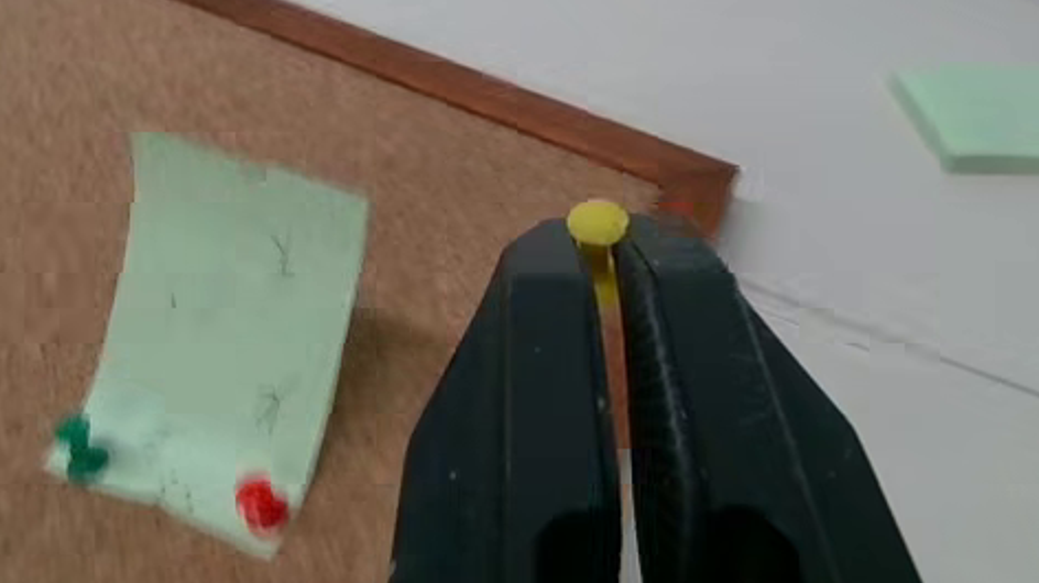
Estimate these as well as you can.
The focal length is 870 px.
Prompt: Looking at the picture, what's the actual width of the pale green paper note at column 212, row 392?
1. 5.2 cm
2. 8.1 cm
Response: 1.

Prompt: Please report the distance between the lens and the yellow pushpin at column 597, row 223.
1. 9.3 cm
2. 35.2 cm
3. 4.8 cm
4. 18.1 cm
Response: 1.

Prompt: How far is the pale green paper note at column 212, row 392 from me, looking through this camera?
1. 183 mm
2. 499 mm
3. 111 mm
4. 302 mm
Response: 1.

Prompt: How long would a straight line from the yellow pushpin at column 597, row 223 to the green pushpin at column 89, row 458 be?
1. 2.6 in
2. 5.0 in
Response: 2.

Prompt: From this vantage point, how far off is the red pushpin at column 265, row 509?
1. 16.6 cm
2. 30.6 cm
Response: 1.

